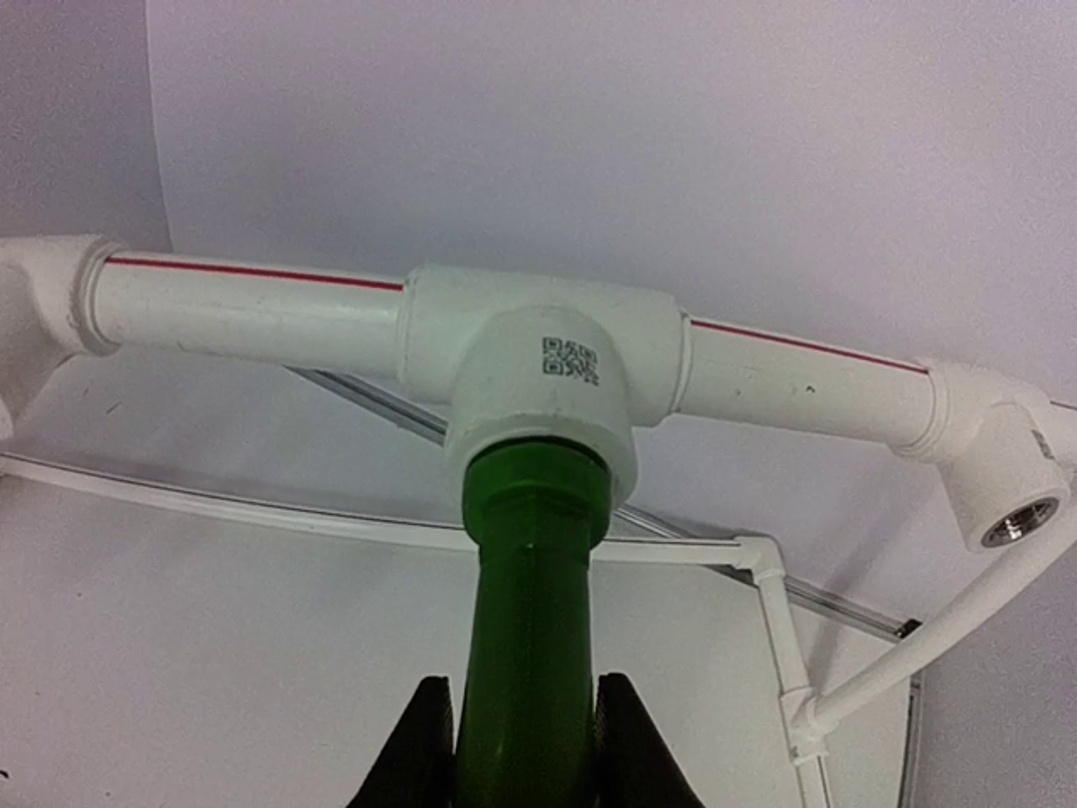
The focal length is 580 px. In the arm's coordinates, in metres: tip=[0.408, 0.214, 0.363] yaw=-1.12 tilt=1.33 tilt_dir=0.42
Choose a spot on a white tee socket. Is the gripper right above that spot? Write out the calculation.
White tee socket: at (542, 362)
Going straight down, the gripper lands at: (539, 695)
Offset right in the image: about -0.003 m
Offset up in the image: about 0.053 m
Image right, in the arm's axes = (cos(yaw), sin(yaw)) = (cos(-1.12), sin(-1.12)) = (0.436, -0.900)
Image up, in the arm's axes = (-sin(yaw), cos(yaw)) = (0.900, 0.436)
Move = offset right * image right + offset up * image up = -0.003 * (0.436, -0.900) + 0.053 * (0.900, 0.436) = (0.046, 0.026) m
Target = tip + move = (0.408, 0.214) + (0.046, 0.026) = (0.454, 0.240) m
Distance to move = sqrt(0.046^2 + 0.026^2) = 0.053 m
Lined up (within 0.02 m)? 0.053 >= 0.02, so no
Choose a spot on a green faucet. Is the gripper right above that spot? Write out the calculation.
Green faucet: at (530, 590)
Going straight down, the gripper lands at: (539, 695)
Offset right in the image: about -0.005 m
Offset up in the image: about 0.009 m
Image right, in the arm's axes = (cos(yaw), sin(yaw)) = (cos(-1.12), sin(-1.12)) = (0.436, -0.900)
Image up, in the arm's axes = (-sin(yaw), cos(yaw)) = (0.900, 0.436)
Move = offset right * image right + offset up * image up = -0.005 * (0.436, -0.900) + 0.009 * (0.900, 0.436) = (0.006, 0.008) m
Target = tip + move = (0.408, 0.214) + (0.006, 0.008) = (0.414, 0.222) m
Distance to move = sqrt(0.006^2 + 0.008^2) = 0.010 m
Lined up (within 0.02 m)? 0.010 < 0.02, so yes
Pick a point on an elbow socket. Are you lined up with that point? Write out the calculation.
Elbow socket: at (1018, 505)
Going straight down, the gripper lands at: (539, 695)
Offset right in the image: about 0.136 m
Offset up in the image: about 0.036 m
Image right, in the arm's axes = (cos(yaw), sin(yaw)) = (cos(-1.12), sin(-1.12)) = (0.436, -0.900)
Image up, in the arm's axes = (-sin(yaw), cos(yaw)) = (0.900, 0.436)
Move = offset right * image right + offset up * image up = 0.136 * (0.436, -0.900) + 0.036 * (0.900, 0.436) = (0.092, -0.107) m
Target = tip + move = (0.408, 0.214) + (0.092, -0.107) = (0.500, 0.107) m
Distance to move = sqrt(0.092^2 + (-0.107)^2) = 0.141 m
Lined up (within 0.02 m)? 0.141 >= 0.02, so no
